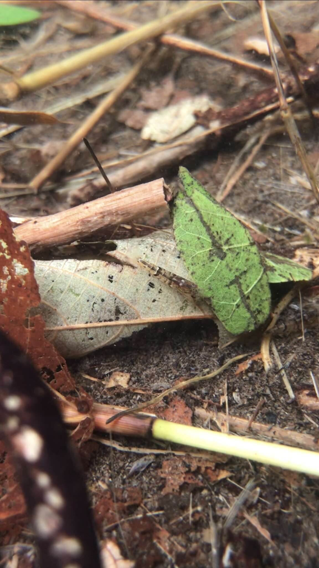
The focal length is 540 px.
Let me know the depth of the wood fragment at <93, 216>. 5.2 inches
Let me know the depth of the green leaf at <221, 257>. 5.1 inches
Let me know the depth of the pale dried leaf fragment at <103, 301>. 5.2 inches
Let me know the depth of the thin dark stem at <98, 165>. 6.4 inches
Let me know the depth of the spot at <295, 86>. 7.6 inches
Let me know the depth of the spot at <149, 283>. 5.3 inches
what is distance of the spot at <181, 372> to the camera 5.1 inches
